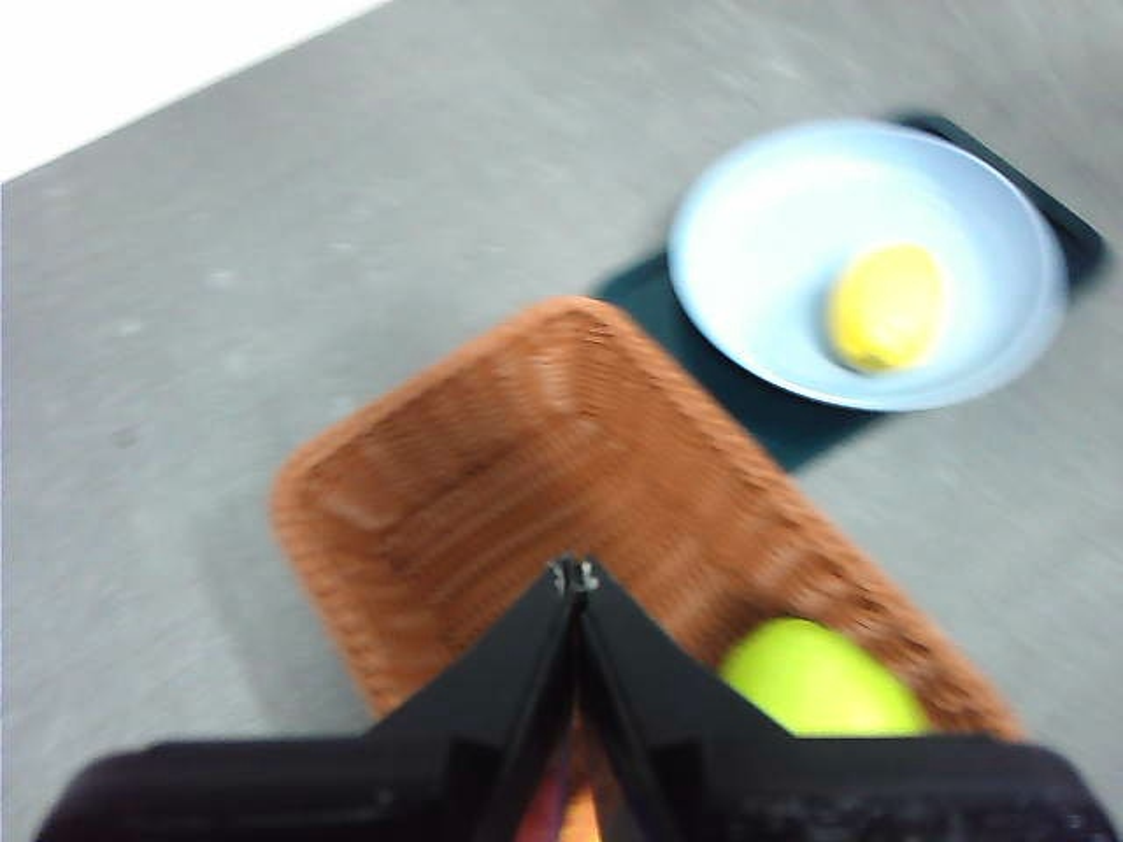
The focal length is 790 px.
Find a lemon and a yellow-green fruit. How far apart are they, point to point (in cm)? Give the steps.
Lemon: at (886, 306), depth ≈ 40.4 cm
Yellow-green fruit: at (804, 674), depth ≈ 28.9 cm
Gap across the image ≈ 16.8 cm
Depth gap = 40.4 − 28.9 = 11.5 cm
Distance = √(gap across the image² + depth gap²) = √(16.8² + 11.5²) = 20.4 cm
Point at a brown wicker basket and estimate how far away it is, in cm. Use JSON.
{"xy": [558, 437], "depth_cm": 43.6}
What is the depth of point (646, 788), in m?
0.075
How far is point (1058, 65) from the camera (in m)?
0.543
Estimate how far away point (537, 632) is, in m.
0.101
